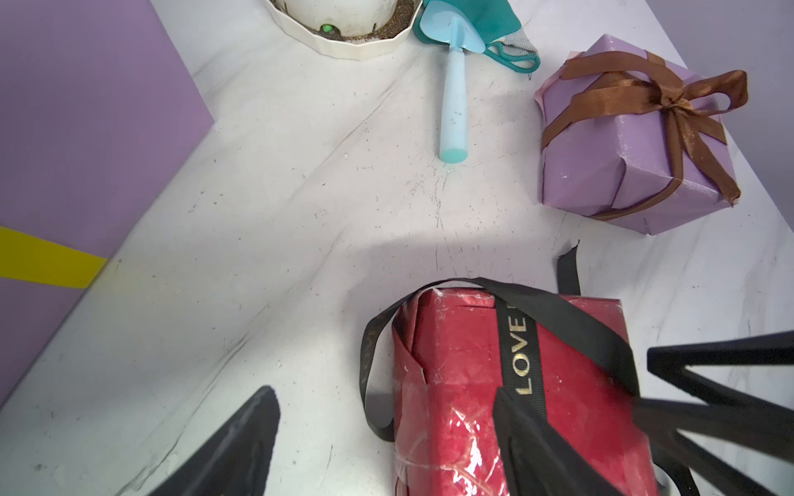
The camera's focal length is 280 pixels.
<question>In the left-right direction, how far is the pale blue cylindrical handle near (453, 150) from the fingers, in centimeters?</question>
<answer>5.7 right</answer>
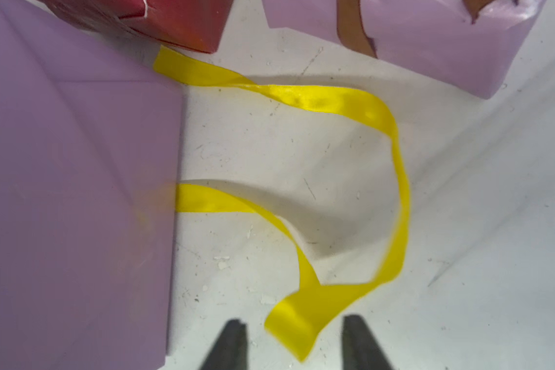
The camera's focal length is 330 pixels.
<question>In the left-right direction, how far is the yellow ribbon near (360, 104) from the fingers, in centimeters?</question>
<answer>4.1 right</answer>
